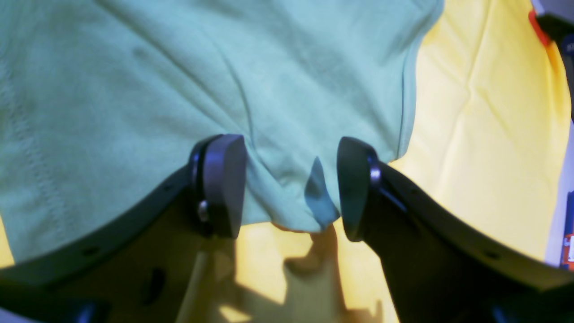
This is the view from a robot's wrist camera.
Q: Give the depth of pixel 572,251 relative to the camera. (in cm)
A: 24.6 centimeters
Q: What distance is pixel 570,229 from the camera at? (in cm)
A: 25.1 centimeters
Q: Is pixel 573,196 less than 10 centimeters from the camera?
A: no
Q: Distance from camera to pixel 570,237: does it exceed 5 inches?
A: yes
